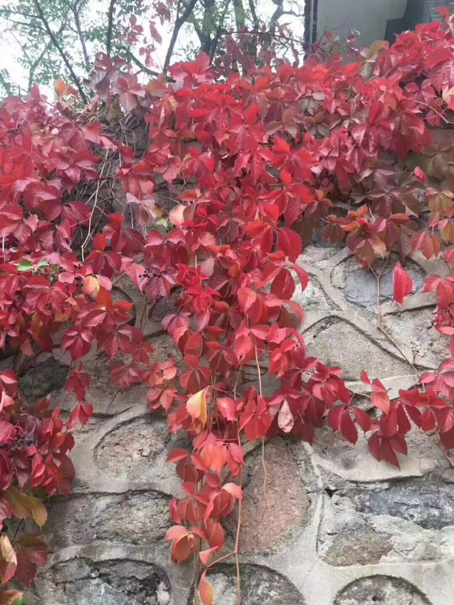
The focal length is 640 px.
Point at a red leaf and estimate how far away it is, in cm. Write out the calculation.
Position in the image: (401, 283)
Edges: (398, 261), (402, 304)
Apparent size = sqrt((402 - 398)**2 + (304 - 261)**2) = 43 px
Physical size ~ 8.7 cm
Depth = focal length * physical size / apparent size = 640 * 8.7 / 43 = 129.5 cm
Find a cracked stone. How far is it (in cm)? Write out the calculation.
Position in the image: (109, 518)
Edges: (46, 525), (168, 513)
Apparent size = sqrt((168 - 46)**2 + (525 - 513)**2) = 123 px
Physical size ~ 24.0 cm
Depth = focal length * physical size / apparent size = 640 * 24.0 / 123 = 124.9 cm
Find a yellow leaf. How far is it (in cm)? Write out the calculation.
Position in the image: (28, 506)
Edges: (8, 490), (45, 521)
Apparent size = sqrt((45 - 8)**2 + (521 - 490)**2) = 48 px
Physical size ~ 9.2 cm
Depth = focal length * physical size / apparent size = 640 * 9.2 / 48 = 122.7 cm
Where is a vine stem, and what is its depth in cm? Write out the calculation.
Position in the image: (263, 440)
Edges: (255, 346), (263, 520)
Apparent size = sqrt((263 - 255)**2 + (520 - 346)**2) = 174 px
Physical size ~ 32.8 cm
Depth = focal length * physical size / apparent size = 640 * 32.8 / 174 = 120.6 cm
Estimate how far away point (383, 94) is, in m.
1.39
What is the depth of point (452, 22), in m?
1.51
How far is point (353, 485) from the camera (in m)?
1.21
